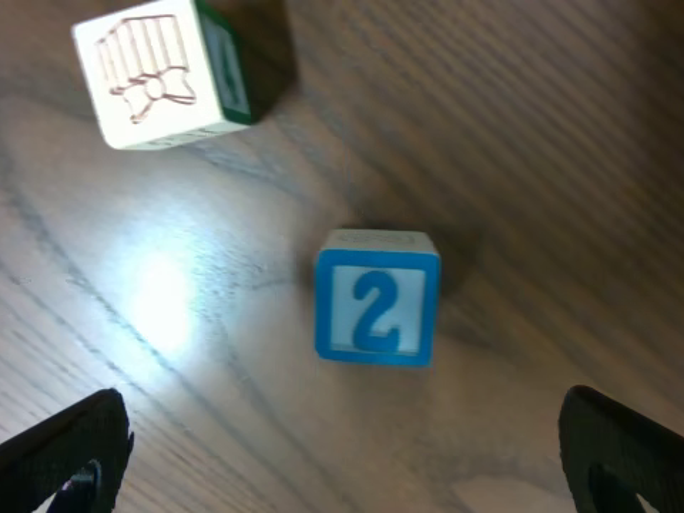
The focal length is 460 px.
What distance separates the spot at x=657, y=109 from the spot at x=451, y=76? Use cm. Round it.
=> 6 cm
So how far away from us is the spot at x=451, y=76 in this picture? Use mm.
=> 130 mm
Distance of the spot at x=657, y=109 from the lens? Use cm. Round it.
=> 13 cm
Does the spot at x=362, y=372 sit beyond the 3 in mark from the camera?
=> Yes
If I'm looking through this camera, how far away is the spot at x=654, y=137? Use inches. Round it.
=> 5 in
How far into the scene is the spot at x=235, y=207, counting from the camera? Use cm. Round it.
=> 14 cm
